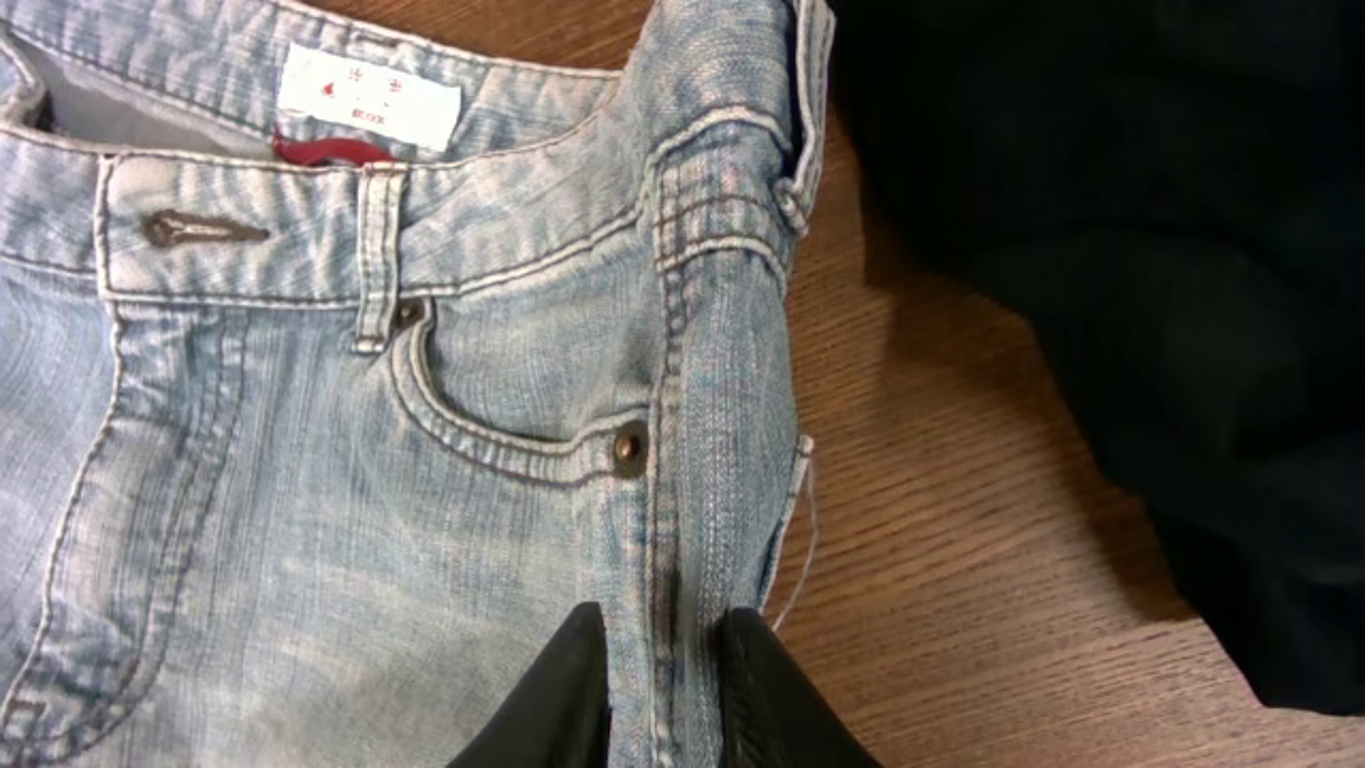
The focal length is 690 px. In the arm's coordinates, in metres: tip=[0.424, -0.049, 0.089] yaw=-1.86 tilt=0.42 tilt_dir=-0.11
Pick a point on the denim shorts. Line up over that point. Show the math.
Denim shorts: at (399, 412)
Going straight down, the gripper lands at: (705, 504)
Offset right in the image ≈ -0.084 m
Offset up in the image ≈ 0.025 m
Image right, in the arm's axes = (cos(yaw), sin(yaw)) = (cos(-1.86), sin(-1.86)) = (-0.285, -0.958)
Image up, in the arm's axes = (-sin(yaw), cos(yaw)) = (0.958, -0.285)
Move = offset right × image right + offset up × image up = -0.084 × (-0.285, -0.958) + 0.025 × (0.958, -0.285) = (0.048, 0.073) m
Target = tip + move = (0.424, -0.049) + (0.048, 0.073) = (0.472, 0.024) m
Length of the move = √(0.048² + 0.073²) = 0.087 m
Lined up to begin with (within 0.02 m)? 0.087 ≥ 0.02, so no
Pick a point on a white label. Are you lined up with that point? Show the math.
White label: at (348, 92)
Going straight down, the gripper lands at: (705, 504)
Offset right in the image ≈ -0.101 m
Offset up in the image ≈ 0.115 m
Image right, in the arm's axes = (cos(yaw), sin(yaw)) = (cos(-1.86), sin(-1.86)) = (-0.285, -0.958)
Image up, in the arm's axes = (-sin(yaw), cos(yaw)) = (0.958, -0.285)
Move = offset right × image right + offset up × image up = -0.101 × (-0.285, -0.958) + 0.115 × (0.958, -0.285) = (0.139, 0.064) m
Target = tip + move = (0.424, -0.049) + (0.139, 0.064) = (0.563, 0.015) m
Length of the move = √(0.139² + 0.064²) = 0.153 m
Lined up (within 0.02 m)? 0.153 ≥ 0.02, so no
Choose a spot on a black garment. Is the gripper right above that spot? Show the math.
Black garment: at (1112, 141)
Going straight down, the gripper lands at: (705, 504)
Offset right in the image ≈ 0.084 m
Offset up in the image ≈ 0.083 m
Image right, in the arm's axes = (cos(yaw), sin(yaw)) = (cos(-1.86), sin(-1.86)) = (-0.285, -0.958)
Image up, in the arm's axes = (-sin(yaw), cos(yaw)) = (0.958, -0.285)
Move = offset right × image right + offset up × image up = 0.084 × (-0.285, -0.958) + 0.083 × (0.958, -0.285) = (0.056, -0.104) m
Target = tip + move = (0.424, -0.049) + (0.056, -0.104) = (0.480, -0.153) m
Length of the move = √(0.056² + (-0.104)²) = 0.118 m
Lined up (within 0.02 m)? 0.118 ≥ 0.02, so no
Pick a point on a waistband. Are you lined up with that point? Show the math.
Waistband: at (476, 220)
Going straight down, the gripper lands at: (705, 504)
Offset right in the image ≈ -0.061 m
Offset up in the image ≈ 0.077 m
Image right, in the arm's axes = (cos(yaw), sin(yaw)) = (cos(-1.86), sin(-1.86)) = (-0.285, -0.958)
Image up, in the arm's axes = (-sin(yaw), cos(yaw)) = (0.958, -0.285)
Move = offset right × image right + offset up × image up = -0.061 × (-0.285, -0.958) + 0.077 × (0.958, -0.285) = (0.091, 0.036) m
Target = tip + move = (0.424, -0.049) + (0.091, 0.036) = (0.515, -0.013) m
Length of the move = √(0.091² + 0.036²) = 0.098 m
Lined up (within 0.02 m)? 0.098 ≥ 0.02, so no
